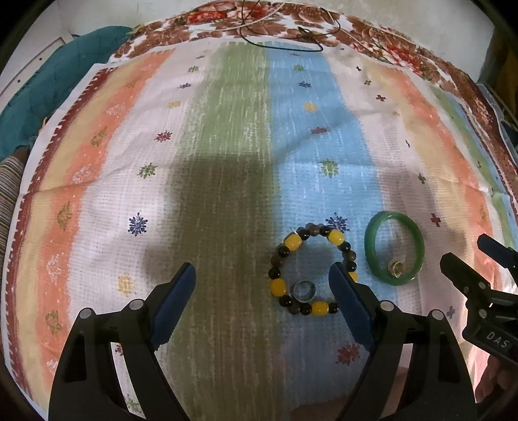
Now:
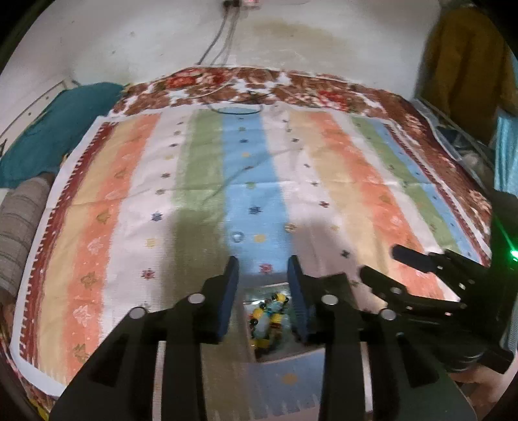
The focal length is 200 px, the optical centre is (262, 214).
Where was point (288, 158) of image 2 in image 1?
[380, 125]
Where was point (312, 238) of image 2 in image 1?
[421, 289]
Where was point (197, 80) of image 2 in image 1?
[229, 14]
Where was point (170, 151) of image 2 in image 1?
[177, 95]
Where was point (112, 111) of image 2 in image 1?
[113, 56]
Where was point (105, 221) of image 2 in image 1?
[65, 225]
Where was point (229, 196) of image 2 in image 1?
[287, 188]
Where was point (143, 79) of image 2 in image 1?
[157, 17]
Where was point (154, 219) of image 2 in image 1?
[132, 230]
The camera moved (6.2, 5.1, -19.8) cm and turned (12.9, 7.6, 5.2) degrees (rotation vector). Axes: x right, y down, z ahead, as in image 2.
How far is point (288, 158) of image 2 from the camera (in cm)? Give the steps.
Same point in image 1: (380, 125)
Lens distortion: too large to triangulate
Depth by eye ~ 46.4 cm
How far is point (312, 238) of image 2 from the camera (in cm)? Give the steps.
Same point in image 1: (421, 289)
Lens distortion: too large to triangulate
Depth by eye ~ 34.3 cm
